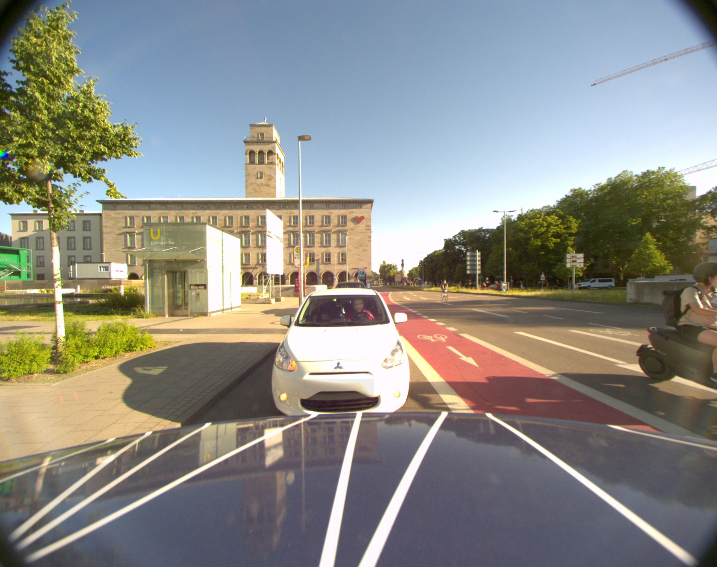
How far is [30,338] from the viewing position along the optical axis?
7.27 m

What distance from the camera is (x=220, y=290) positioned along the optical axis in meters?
12.4

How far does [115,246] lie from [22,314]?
57395 millimetres

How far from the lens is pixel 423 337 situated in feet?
25.1

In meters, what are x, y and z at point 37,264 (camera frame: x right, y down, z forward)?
(-74.45, -5.09, 58.07)

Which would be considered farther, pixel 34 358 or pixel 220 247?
pixel 220 247

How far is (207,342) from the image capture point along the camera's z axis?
22.6 ft

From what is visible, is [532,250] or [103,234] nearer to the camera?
[532,250]

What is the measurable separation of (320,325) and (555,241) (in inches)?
2390

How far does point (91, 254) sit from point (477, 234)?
9776 cm

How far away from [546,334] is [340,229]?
2013 inches

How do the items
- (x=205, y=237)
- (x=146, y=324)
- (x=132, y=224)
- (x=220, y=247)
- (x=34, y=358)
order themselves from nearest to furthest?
(x=34, y=358) < (x=146, y=324) < (x=205, y=237) < (x=220, y=247) < (x=132, y=224)

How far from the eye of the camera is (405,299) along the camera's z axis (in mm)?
23202

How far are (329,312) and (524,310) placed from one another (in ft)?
40.1

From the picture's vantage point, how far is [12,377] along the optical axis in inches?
153

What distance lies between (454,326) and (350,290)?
5.13 metres

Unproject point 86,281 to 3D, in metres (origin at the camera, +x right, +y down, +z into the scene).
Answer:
(-46.42, -0.84, 42.81)

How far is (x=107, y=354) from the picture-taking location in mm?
4956

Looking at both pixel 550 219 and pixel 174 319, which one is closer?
pixel 174 319

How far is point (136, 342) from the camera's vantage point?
5698 millimetres

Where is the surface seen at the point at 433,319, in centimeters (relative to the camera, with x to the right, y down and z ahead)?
(321, 145, 1093)

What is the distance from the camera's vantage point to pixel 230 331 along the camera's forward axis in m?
8.37

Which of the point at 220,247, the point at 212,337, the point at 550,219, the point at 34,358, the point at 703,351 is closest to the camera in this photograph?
the point at 703,351
